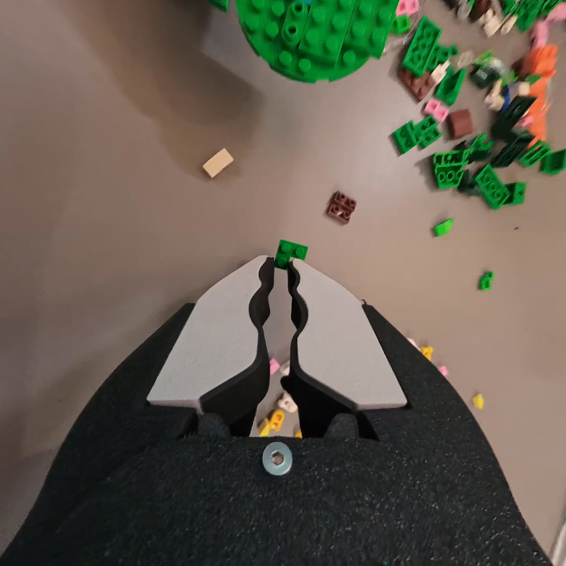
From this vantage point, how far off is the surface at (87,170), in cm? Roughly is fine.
14 cm.
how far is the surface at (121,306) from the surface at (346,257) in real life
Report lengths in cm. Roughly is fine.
15 cm.
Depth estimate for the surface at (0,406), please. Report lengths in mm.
142 mm.
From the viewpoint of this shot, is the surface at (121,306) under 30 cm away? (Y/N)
Y.
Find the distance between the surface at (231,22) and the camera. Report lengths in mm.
146 mm.
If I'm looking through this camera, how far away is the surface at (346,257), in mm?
182 mm.
